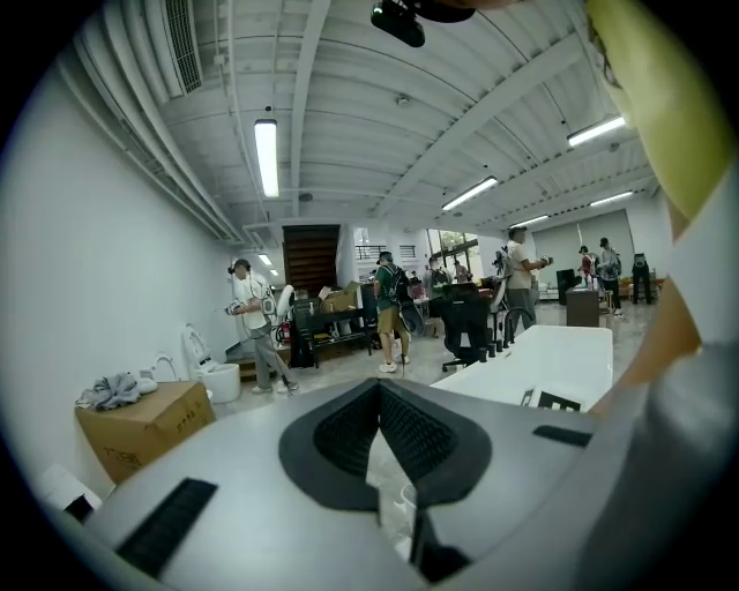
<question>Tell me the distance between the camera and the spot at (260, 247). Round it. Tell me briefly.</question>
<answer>The spot at (260, 247) sits 3.8 meters from the camera.</answer>
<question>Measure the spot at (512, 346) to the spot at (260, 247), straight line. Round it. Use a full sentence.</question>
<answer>The distance from the spot at (512, 346) to the spot at (260, 247) is 4.9 meters.</answer>
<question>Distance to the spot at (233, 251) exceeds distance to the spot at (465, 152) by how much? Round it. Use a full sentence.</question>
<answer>Depth-wise, the spot at (233, 251) exceeds the spot at (465, 152) by 1.6 meters.</answer>
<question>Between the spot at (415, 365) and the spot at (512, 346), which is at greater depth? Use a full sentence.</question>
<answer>Between the spot at (415, 365) and the spot at (512, 346), the one lying at greater depth is the spot at (415, 365).</answer>
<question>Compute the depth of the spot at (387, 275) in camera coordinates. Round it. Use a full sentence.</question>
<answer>Relative to the camera, the spot at (387, 275) sits at a depth of 2.2 meters.</answer>
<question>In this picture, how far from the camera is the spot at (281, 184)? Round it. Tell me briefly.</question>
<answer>The spot at (281, 184) is at a depth of 2.1 meters.</answer>
